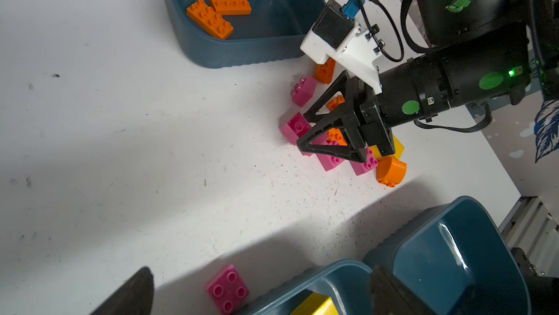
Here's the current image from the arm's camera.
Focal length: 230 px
Q: If a ripple spread out evenly in all directions from the camera, which object would it pass first, the pink square lego at (227, 290) or the pink brick at (306, 86)?
A: the pink square lego
Q: Reading the picture as a north-up map, is the pink brick at (306, 86) further south than the pink square lego at (227, 290)?
A: no
